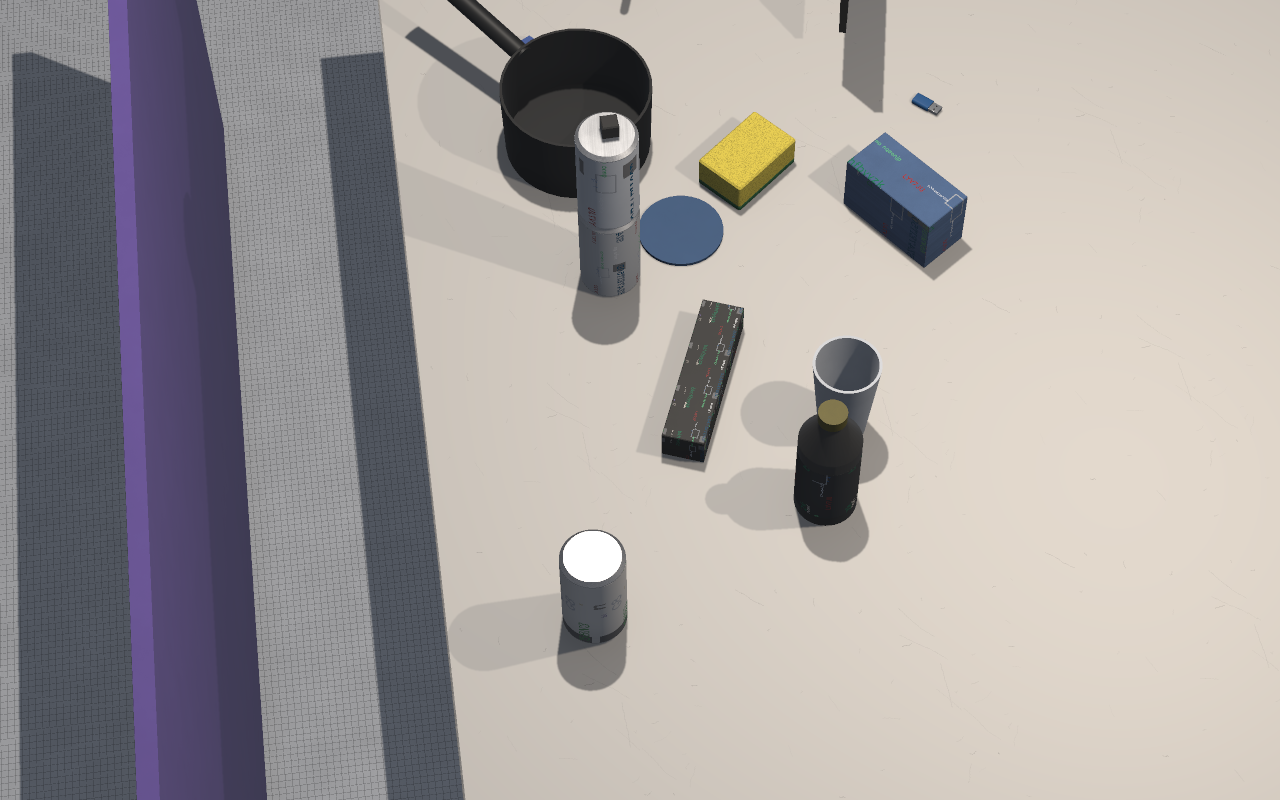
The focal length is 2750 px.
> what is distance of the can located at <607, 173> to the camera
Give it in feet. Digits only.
9.2
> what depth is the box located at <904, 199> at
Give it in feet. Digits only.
9.8
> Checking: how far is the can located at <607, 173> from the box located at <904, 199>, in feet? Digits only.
1.2
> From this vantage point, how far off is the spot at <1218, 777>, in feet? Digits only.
8.8
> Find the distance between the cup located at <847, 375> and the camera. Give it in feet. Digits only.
9.5
